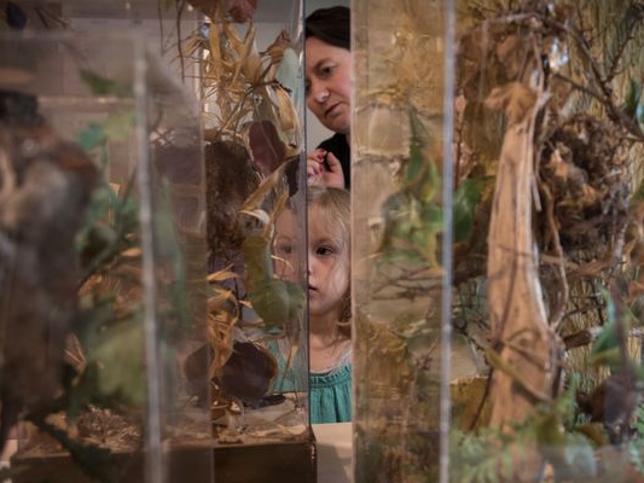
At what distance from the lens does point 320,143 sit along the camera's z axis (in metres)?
1.52

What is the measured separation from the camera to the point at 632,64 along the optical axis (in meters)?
0.67

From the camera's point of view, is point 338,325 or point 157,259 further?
point 338,325

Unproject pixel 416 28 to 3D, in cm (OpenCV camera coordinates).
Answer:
(12, -27, 71)

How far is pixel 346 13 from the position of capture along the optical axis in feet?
4.71

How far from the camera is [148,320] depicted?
49cm

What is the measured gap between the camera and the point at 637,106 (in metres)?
0.66

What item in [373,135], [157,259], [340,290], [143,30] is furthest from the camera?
[340,290]

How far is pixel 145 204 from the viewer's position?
1.59 feet

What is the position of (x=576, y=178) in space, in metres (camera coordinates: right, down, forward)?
(0.27, -0.07, 0.61)

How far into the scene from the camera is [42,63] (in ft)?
1.67

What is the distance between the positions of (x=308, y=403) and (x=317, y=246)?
0.41 metres

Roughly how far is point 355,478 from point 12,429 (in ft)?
1.37

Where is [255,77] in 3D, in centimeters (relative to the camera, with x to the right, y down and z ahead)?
(-12, -29, 101)

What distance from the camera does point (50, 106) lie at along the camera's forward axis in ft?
1.59

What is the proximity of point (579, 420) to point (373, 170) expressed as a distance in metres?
0.37

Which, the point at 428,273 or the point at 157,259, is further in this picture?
the point at 428,273

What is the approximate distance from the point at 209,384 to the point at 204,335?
9 centimetres

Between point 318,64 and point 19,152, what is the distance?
40.8 inches

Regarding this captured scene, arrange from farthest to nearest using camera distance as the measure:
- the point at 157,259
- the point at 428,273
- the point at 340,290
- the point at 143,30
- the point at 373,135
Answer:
the point at 340,290 > the point at 143,30 > the point at 373,135 > the point at 428,273 > the point at 157,259

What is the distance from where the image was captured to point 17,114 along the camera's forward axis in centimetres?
48

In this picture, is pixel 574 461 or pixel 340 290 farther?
pixel 340 290

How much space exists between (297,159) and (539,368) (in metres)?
0.57
